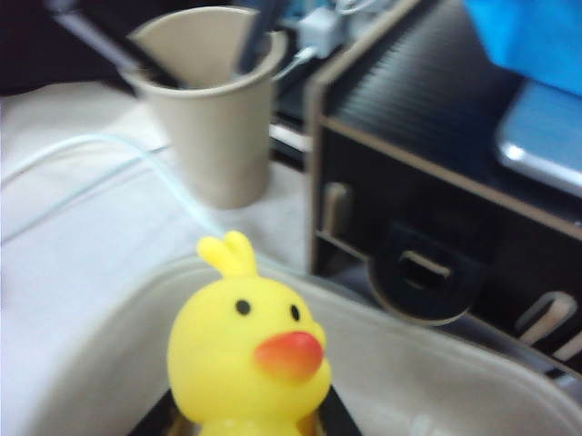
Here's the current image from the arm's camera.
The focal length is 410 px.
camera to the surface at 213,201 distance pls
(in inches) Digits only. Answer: 9.7
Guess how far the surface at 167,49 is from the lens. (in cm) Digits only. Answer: 21.2
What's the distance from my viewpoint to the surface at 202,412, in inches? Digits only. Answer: 2.9
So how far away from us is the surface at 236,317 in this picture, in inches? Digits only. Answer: 3.1
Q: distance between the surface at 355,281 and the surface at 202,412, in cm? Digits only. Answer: 14.7
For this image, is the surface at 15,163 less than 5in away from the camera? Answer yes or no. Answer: No.
